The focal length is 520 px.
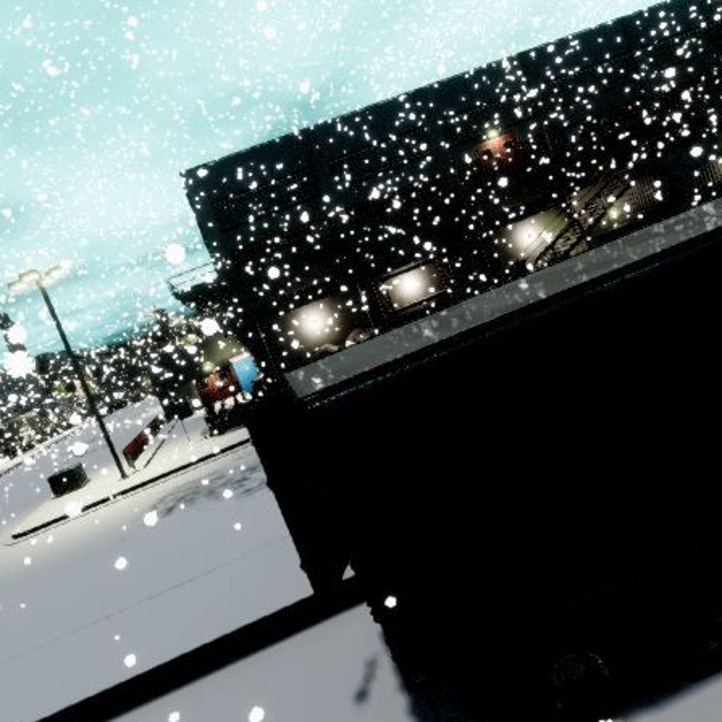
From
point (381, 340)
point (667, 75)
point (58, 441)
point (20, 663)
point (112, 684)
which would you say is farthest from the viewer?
point (58, 441)

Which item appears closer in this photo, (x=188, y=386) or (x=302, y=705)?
(x=302, y=705)

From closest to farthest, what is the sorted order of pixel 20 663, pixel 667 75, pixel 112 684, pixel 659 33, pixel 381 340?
pixel 381 340, pixel 112 684, pixel 20 663, pixel 667 75, pixel 659 33

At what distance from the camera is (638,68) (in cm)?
3808

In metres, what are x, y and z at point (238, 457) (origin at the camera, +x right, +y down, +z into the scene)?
(-4.96, 3.84, 20.07)

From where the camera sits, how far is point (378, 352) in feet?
18.2

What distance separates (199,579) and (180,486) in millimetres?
9522

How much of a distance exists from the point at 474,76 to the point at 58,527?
35.9 m

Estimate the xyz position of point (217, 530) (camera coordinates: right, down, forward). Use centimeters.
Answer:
(-379, 440, 1310)

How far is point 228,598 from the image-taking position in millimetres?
8926

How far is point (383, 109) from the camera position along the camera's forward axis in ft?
112

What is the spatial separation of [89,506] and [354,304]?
2007cm

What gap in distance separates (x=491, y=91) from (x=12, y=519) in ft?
128

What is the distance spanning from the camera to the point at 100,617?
32.0ft

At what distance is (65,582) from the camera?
1325cm

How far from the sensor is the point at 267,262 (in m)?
29.6

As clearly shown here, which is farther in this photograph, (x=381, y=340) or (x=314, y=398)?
(x=381, y=340)

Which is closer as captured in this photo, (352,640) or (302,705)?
(302,705)

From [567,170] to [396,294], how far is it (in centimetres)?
1479

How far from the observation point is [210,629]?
8147mm

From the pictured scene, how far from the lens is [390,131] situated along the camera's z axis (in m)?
34.2

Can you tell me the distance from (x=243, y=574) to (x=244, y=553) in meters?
0.84

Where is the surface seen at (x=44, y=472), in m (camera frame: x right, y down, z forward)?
(-25.34, 8.89, 38.70)
